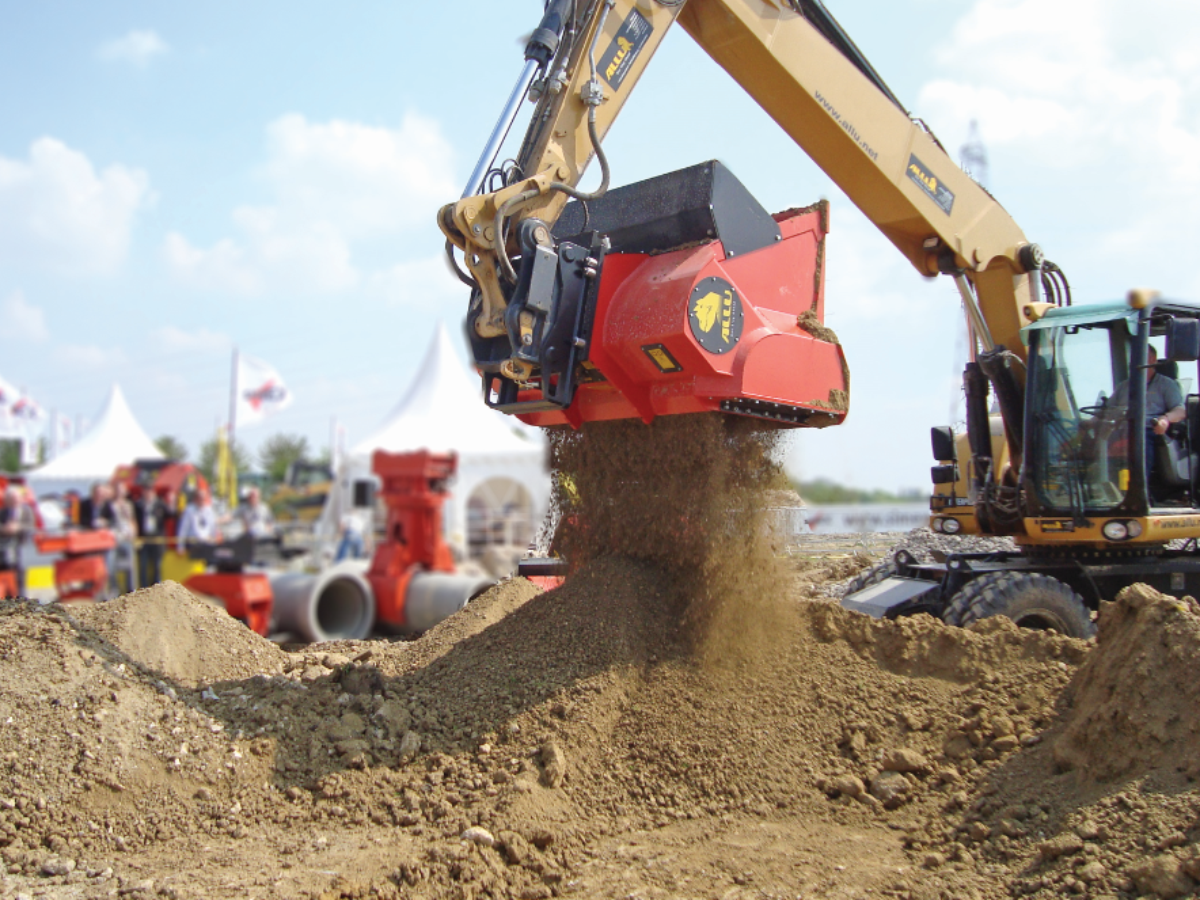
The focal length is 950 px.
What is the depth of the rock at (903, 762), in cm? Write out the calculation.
Endpoints: (881, 759), (929, 763)
Real size ≈ 18.9 cm
Apparent size = √((929 − 881)² + (763 − 759)²) = 48 px
Distance from the camera = focal length × real size ÷ apparent size = 950 × 18.9 ÷ 48 = 374.1 cm
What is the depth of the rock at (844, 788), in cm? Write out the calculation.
Endpoints: (823, 786), (865, 790)
Real size ≈ 16.9 cm
Apparent size = √((865 − 823)² + (790 − 786)²) = 42 px
Distance from the camera = focal length × real size ÷ apparent size = 950 × 16.9 ÷ 42 = 382.3 cm
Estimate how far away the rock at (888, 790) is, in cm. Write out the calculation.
Endpoints: (877, 774), (905, 802)
Real size ≈ 15.2 cm
Apparent size = √((905 − 877)² + (802 − 774)²) = 40 px
Distance from the camera = focal length × real size ÷ apparent size = 950 × 15.2 ÷ 40 = 361.0 cm
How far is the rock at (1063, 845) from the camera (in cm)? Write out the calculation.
Endpoints: (1039, 852), (1082, 840)
Real size ≈ 14.2 cm
Apparent size = √((1082 − 1039)² + (852 − 840)²) = 45 px
Distance from the camera = focal length × real size ÷ apparent size = 950 × 14.2 ÷ 45 = 299.8 cm
